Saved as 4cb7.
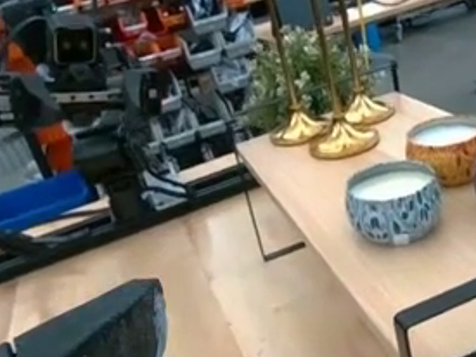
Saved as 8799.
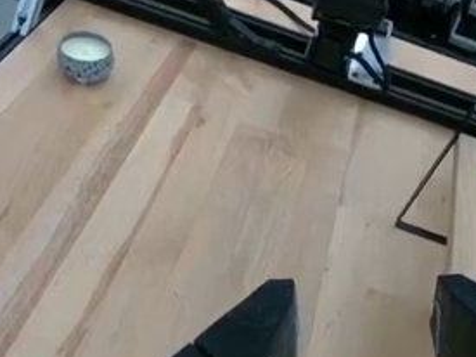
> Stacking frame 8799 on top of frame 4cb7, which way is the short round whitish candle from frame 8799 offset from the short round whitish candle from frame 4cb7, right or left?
Left.
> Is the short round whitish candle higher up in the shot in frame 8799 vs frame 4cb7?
Yes.
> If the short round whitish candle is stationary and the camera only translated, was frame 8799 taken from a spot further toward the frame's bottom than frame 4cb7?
Yes.
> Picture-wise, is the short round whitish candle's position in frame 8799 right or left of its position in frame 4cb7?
Left.
